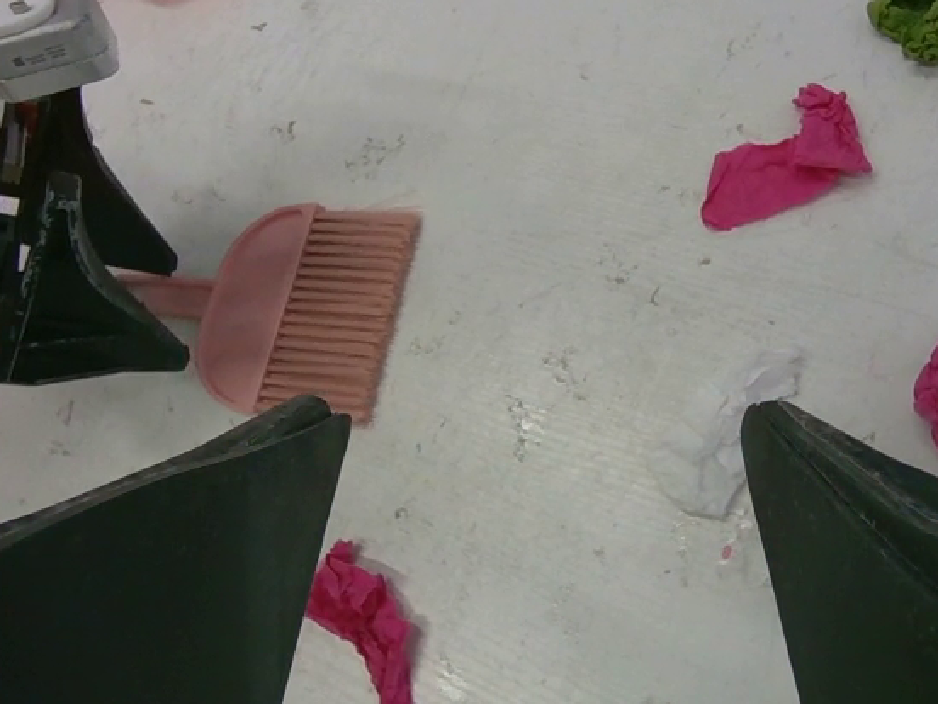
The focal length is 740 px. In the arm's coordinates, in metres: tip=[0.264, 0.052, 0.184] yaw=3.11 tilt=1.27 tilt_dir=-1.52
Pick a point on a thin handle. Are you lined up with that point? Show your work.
Thin handle: pixel (170, 296)
Going straight down, the gripper lands at: (662, 526)
Error right in the image: about -0.276 m
Error up in the image: about 0.138 m
Image right, in the arm's axes = (cos(yaw), sin(yaw)) = (cos(3.11), sin(3.11)) = (-1.000, 0.032)
Image up, in the arm's axes = (-sin(yaw), cos(yaw)) = (-0.032, -1.000)
Move = error right * image right + error up * image up = -0.276 * (-1.000, 0.032) + 0.138 * (-0.032, -1.000) = (0.272, -0.147) m
New position = tip + move = (0.264, 0.052) + (0.272, -0.147) = (0.536, -0.095) m
Length of the move = sqrt(0.272^2 + (-0.147)^2) = 0.309 m
Lined up (within 0.02 m)? 0.309 >= 0.02, so no
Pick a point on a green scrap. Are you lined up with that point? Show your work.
Green scrap: pixel (916, 16)
Going straight down, the gripper lands at: (662, 526)
Error right in the image: about 0.139 m
Error up in the image: about 0.228 m
Image right, in the arm's axes = (cos(yaw), sin(yaw)) = (cos(3.11), sin(3.11)) = (-1.000, 0.032)
Image up, in the arm's axes = (-sin(yaw), cos(yaw)) = (-0.032, -1.000)
Move = error right * image right + error up * image up = 0.139 * (-1.000, 0.032) + 0.228 * (-0.032, -1.000) = (-0.146, -0.224) m
New position = tip + move = (0.264, 0.052) + (-0.146, -0.224) = (0.118, -0.172) m
Length of the move = sqrt((-0.146)^2 + (-0.224)^2) = 0.267 m
Lined up (within 0.02 m)? 0.267 >= 0.02, so no
